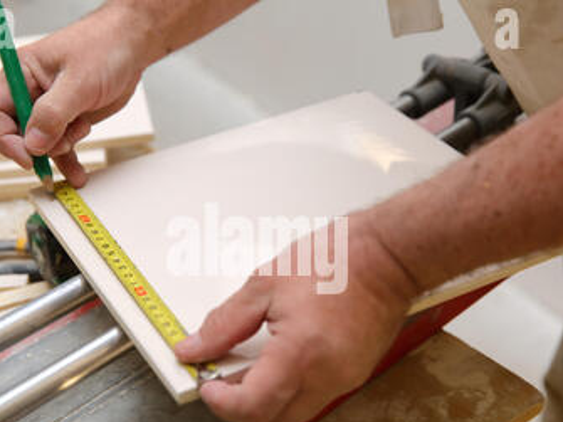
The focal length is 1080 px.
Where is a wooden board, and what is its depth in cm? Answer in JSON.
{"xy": [249, 192], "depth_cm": 84.4}
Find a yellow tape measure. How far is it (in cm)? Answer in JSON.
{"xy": [128, 274], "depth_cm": 78.6}
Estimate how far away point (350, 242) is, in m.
0.713
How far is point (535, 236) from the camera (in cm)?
68.2
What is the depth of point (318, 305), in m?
0.690
